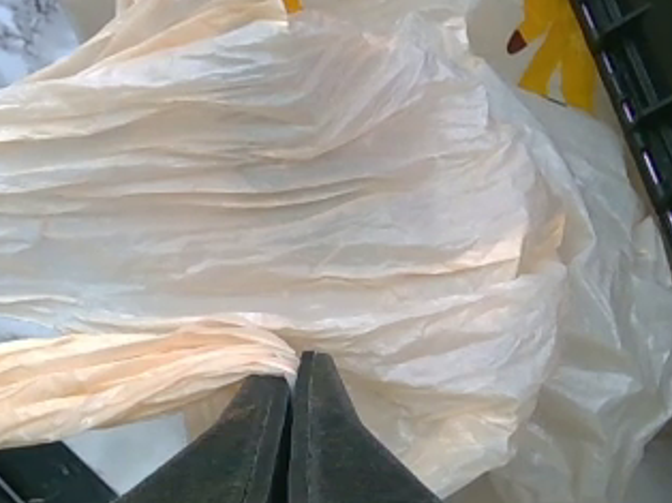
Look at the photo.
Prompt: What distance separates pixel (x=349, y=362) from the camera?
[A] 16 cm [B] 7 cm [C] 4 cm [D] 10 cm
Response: [A] 16 cm

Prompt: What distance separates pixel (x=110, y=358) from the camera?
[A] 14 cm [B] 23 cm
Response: [A] 14 cm

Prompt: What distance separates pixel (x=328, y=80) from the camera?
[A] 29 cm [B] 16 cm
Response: [B] 16 cm

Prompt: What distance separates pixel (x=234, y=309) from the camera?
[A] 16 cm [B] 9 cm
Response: [A] 16 cm

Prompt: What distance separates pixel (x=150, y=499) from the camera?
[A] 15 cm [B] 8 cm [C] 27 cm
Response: [B] 8 cm

